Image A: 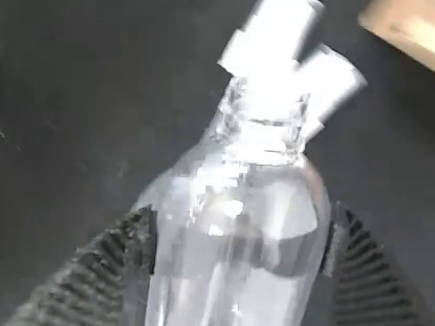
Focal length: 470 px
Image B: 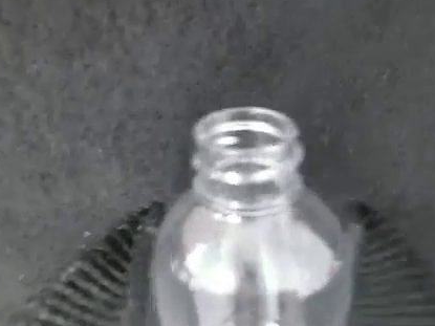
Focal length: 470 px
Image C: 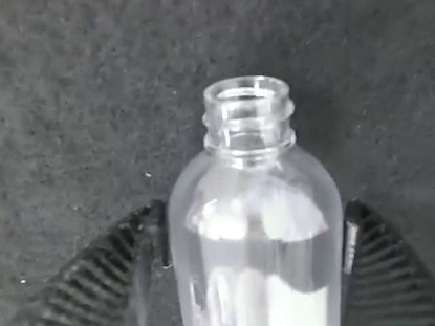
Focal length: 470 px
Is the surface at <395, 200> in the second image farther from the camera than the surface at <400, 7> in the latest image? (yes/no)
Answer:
Yes.
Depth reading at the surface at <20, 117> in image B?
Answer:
11.8 centimeters.
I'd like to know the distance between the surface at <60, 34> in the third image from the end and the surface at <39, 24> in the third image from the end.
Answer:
1.0 centimeters.
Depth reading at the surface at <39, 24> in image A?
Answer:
20.6 centimeters.
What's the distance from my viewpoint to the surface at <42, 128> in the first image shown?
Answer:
22.2 centimeters.
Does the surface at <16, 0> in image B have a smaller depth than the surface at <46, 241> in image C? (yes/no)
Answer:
Yes.
